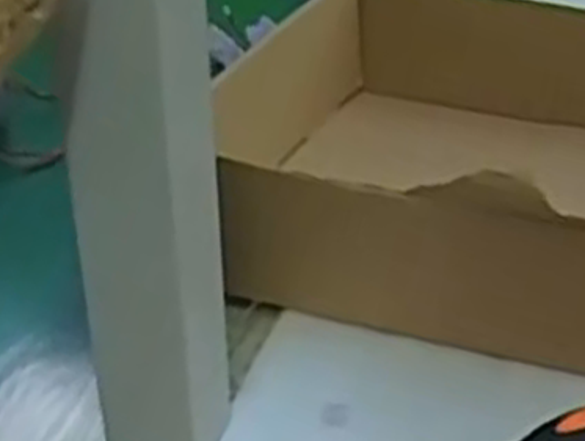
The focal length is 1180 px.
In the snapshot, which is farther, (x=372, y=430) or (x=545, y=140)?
(x=545, y=140)

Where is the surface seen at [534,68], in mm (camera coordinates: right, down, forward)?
(149, -94, 725)

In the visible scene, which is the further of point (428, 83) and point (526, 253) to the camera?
point (428, 83)

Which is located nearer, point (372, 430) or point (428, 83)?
point (372, 430)

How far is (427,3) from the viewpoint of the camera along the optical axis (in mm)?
732

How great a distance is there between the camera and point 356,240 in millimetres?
532

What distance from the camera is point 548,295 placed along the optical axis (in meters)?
0.511

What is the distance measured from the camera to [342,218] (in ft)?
1.728

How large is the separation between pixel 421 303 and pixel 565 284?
0.071 m

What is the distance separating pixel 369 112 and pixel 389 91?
1.9 centimetres

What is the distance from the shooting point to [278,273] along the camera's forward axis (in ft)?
1.842

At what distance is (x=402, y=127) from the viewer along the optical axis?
2.512 ft

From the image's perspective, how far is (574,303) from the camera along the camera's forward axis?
20.03 inches

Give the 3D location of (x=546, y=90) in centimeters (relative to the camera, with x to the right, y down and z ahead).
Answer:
(15.8, -8.1, 72.9)

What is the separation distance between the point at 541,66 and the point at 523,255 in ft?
0.821

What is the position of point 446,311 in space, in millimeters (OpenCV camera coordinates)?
(71, 42, 539)

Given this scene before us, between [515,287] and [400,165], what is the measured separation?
25.3 centimetres

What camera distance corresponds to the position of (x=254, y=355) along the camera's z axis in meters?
0.564

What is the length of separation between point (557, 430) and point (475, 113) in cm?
33.8

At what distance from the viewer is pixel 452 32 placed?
2.407ft

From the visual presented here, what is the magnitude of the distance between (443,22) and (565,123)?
0.100 m
